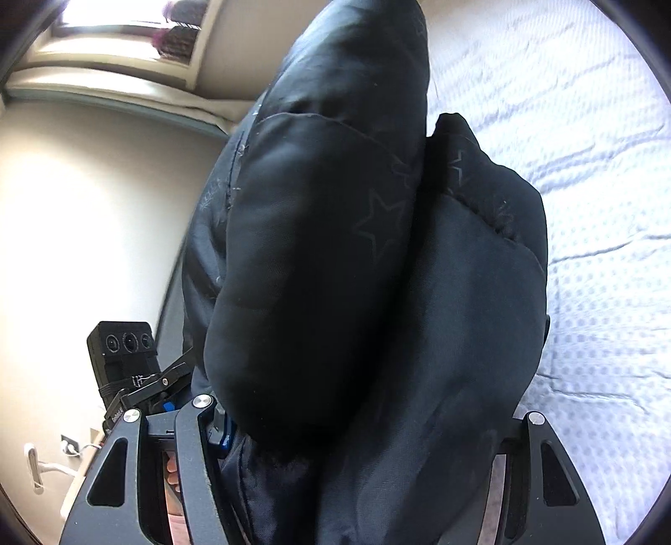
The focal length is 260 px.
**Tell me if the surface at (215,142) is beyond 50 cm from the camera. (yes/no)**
yes

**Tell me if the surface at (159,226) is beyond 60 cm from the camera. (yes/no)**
yes

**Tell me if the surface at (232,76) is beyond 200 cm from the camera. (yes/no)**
no

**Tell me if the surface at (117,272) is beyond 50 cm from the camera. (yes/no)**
yes

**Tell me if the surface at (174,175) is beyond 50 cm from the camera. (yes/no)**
yes

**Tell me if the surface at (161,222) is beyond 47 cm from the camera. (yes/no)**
yes

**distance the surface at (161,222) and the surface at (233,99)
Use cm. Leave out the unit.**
56.9

